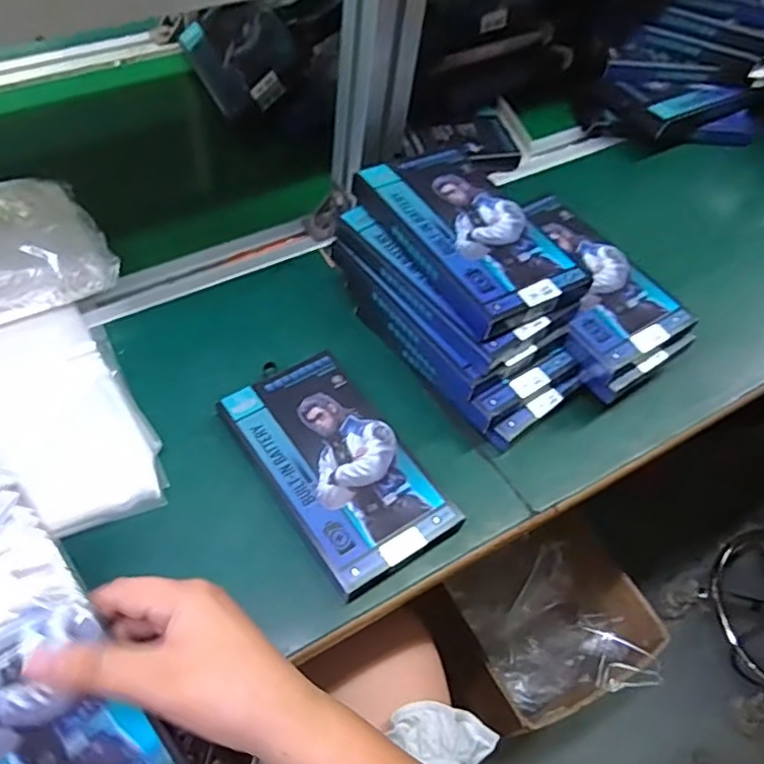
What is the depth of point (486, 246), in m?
0.427
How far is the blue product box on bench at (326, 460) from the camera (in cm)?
41.8
